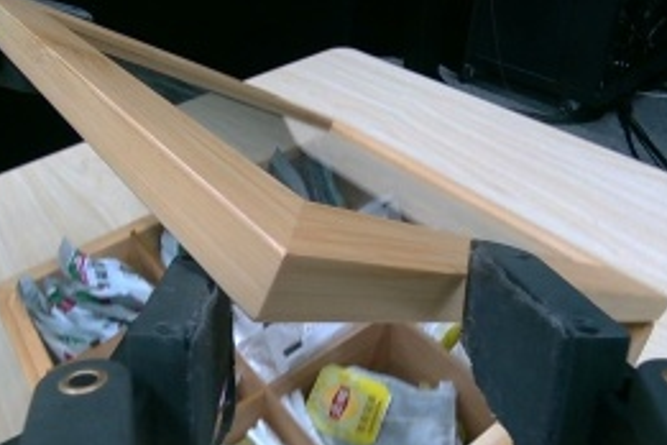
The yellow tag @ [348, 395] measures 31 millimetres across.
